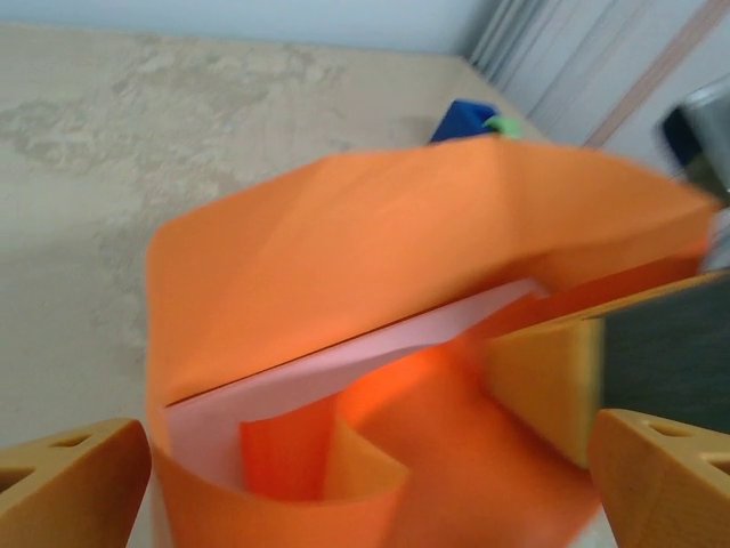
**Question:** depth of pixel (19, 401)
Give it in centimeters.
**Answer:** roughly 22 centimeters

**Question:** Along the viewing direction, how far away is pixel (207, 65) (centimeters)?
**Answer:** roughly 46 centimeters

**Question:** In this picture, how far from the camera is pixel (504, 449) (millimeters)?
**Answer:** roughly 121 millimeters

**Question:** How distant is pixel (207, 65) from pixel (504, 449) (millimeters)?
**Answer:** roughly 473 millimeters

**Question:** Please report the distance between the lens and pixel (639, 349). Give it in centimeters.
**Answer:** roughly 10 centimeters

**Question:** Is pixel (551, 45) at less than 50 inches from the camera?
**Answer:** yep

